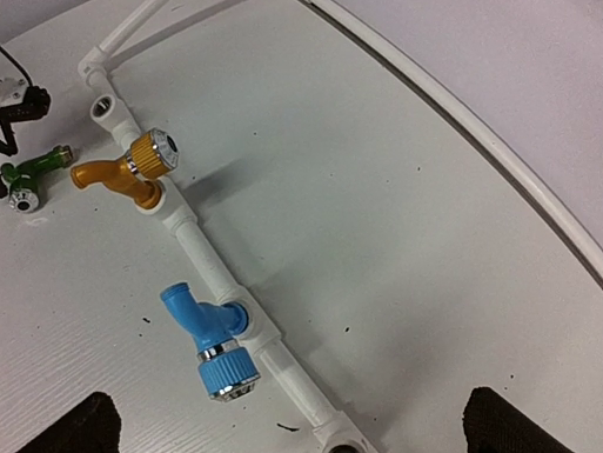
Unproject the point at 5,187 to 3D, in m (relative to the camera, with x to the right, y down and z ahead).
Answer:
(-0.335, -0.041, 0.373)

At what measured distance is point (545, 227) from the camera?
0.47 meters

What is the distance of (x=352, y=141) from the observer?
19.86 inches

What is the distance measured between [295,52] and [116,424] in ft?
1.89

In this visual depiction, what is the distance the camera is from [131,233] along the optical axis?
420 millimetres

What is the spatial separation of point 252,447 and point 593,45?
0.55m

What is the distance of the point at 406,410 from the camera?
0.36m

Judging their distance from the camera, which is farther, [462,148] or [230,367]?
[462,148]

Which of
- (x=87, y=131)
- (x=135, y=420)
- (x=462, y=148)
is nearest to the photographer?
(x=135, y=420)

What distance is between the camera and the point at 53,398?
1.083 ft

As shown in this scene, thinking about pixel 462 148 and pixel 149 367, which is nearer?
pixel 149 367

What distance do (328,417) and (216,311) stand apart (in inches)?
6.11

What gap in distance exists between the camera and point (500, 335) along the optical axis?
40.5 centimetres

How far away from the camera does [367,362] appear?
0.38 metres

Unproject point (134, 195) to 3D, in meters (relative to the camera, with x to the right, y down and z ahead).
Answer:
(-0.154, -0.028, 0.352)

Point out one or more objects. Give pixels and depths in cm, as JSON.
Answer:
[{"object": "open socket", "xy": [105, 110], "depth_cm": 43.1}]

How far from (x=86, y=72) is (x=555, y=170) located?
26.19 inches

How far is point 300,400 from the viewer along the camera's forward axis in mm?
354
